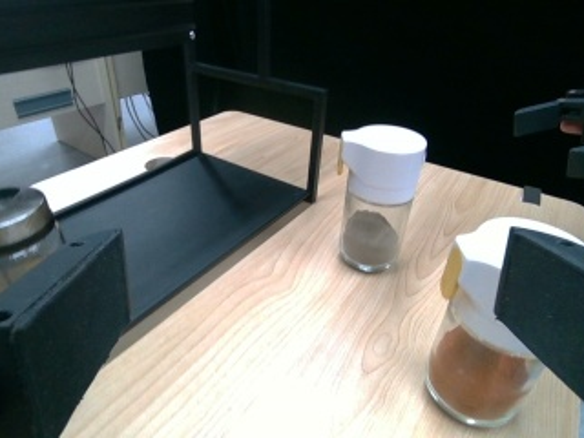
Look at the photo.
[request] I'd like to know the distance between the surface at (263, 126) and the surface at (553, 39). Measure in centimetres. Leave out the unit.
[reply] 54.8
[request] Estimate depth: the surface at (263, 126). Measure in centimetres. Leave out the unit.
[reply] 77.3
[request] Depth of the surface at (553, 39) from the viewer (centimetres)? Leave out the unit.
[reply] 74.0
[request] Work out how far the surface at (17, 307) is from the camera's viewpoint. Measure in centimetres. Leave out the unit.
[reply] 6.0
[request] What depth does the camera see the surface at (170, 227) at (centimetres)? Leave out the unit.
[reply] 44.0
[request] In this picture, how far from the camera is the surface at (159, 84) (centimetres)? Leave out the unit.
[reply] 156.3
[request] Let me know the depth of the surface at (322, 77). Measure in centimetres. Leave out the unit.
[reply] 102.7
